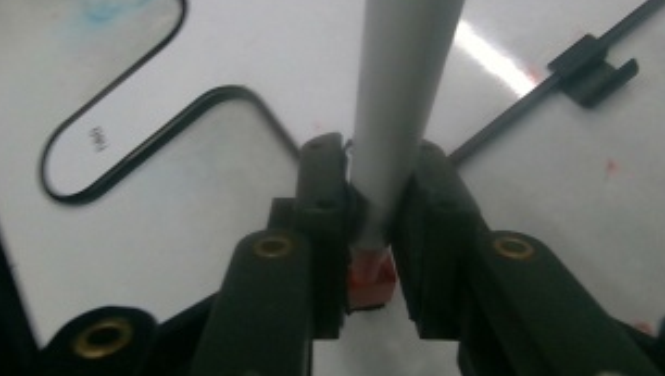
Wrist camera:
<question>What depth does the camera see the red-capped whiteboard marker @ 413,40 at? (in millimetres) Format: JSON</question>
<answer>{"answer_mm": 60}</answer>
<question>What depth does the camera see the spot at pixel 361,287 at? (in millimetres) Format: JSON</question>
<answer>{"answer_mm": 111}</answer>
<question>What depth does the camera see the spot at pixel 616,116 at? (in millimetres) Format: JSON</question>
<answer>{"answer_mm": 138}</answer>
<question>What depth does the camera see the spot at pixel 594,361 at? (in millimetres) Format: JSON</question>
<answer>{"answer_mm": 52}</answer>
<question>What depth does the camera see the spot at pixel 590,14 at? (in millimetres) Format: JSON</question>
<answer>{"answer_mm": 148}</answer>
